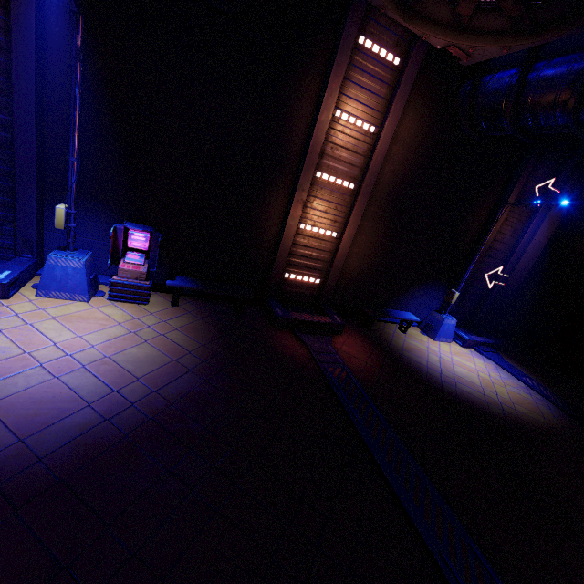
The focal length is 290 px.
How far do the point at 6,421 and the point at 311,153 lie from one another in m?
8.57

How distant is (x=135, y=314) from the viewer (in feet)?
24.2

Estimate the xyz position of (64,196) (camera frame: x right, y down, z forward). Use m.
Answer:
(-5.79, -2.43, 7.43)

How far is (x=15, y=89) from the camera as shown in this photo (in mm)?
6074

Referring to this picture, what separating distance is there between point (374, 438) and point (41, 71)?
10.4 meters

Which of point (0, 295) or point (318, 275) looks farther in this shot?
point (318, 275)

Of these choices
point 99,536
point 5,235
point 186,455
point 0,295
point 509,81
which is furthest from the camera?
point 509,81

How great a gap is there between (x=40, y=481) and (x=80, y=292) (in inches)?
185

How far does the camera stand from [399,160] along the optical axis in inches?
386

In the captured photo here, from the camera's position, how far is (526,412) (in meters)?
8.84

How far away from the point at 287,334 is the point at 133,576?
6177 mm

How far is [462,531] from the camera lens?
4566 millimetres

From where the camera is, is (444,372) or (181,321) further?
(444,372)

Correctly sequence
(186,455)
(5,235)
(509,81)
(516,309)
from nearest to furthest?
(186,455)
(5,235)
(509,81)
(516,309)

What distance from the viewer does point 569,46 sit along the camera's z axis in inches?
284

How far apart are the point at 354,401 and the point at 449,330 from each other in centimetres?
752

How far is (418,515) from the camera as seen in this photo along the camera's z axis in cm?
459

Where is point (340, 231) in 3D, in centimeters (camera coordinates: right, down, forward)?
(168, -209, 1005)

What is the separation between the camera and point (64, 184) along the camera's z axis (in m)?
7.32

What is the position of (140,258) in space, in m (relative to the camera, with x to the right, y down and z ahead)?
(-4.02, -0.89, 7.78)

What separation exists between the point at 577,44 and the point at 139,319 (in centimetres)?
1262

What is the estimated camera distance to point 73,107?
5984 mm

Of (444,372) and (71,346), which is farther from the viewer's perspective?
(444,372)
